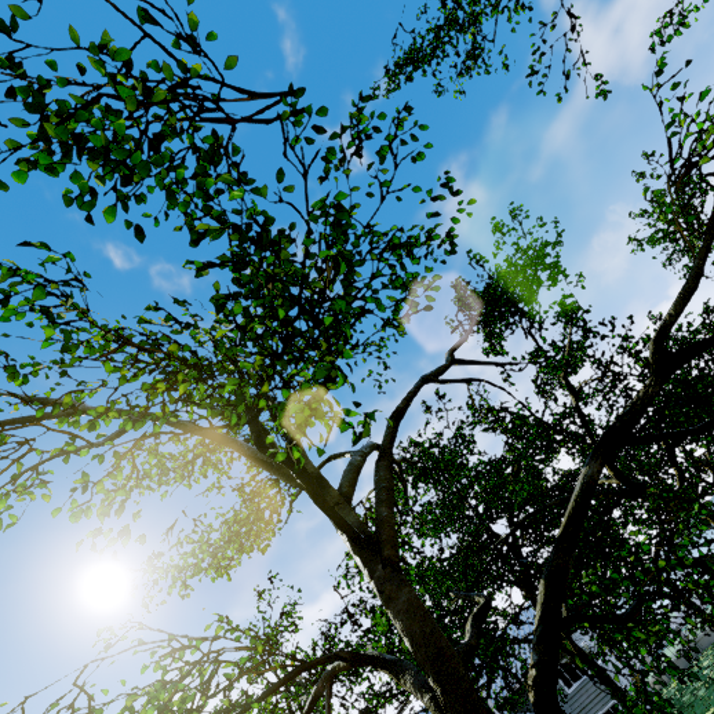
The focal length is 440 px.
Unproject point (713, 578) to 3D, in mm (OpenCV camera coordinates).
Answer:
(8749, 5451, 10398)

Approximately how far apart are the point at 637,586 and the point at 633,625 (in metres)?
1.03

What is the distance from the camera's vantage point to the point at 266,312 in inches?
160

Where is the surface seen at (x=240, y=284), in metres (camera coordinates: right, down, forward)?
(-1.05, -0.64, 4.04)

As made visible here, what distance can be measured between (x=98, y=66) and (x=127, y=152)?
15.1 inches

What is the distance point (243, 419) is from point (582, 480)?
325 cm

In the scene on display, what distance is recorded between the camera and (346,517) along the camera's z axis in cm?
570

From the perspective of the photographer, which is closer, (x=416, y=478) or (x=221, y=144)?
(x=221, y=144)

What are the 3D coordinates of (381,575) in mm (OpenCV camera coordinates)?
(264, 2359, 4648)

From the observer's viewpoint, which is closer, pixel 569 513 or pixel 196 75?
pixel 196 75

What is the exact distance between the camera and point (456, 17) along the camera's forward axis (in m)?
23.4

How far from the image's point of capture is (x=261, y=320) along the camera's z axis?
159 inches

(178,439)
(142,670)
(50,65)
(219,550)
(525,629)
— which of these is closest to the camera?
(50,65)

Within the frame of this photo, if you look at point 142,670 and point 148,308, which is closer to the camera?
point 148,308

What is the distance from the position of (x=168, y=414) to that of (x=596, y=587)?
5735 mm

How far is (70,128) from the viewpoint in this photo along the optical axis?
388 centimetres

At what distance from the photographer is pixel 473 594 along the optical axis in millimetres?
5550

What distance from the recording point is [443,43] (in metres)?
23.0

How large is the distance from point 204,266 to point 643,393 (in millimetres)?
3985

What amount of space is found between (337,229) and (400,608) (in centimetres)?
374

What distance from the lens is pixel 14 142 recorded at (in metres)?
3.15

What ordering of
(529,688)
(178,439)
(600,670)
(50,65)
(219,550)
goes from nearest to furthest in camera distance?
(50,65), (529,688), (219,550), (178,439), (600,670)

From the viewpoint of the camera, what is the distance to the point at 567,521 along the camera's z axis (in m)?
3.97
